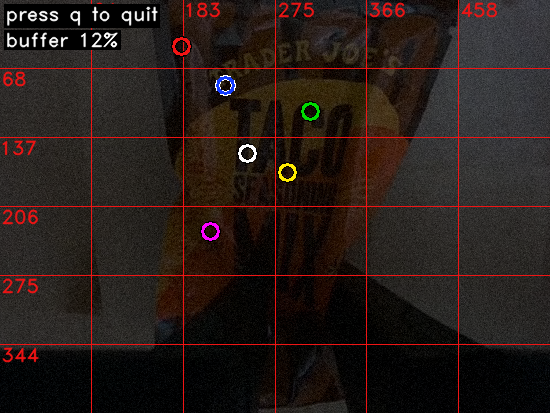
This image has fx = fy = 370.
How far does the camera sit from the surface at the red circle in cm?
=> 8.9 cm
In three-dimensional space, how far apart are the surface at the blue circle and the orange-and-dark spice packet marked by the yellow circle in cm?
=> 2.6 cm
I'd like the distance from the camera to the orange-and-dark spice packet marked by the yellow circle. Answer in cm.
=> 8.9 cm
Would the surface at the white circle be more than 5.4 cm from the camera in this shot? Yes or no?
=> Yes
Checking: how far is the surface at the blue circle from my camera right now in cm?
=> 8.8 cm
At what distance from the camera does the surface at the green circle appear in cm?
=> 8.6 cm
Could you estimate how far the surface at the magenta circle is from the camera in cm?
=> 9.4 cm
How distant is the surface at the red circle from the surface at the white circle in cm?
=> 3.1 cm
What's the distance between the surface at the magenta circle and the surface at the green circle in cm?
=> 3.8 cm
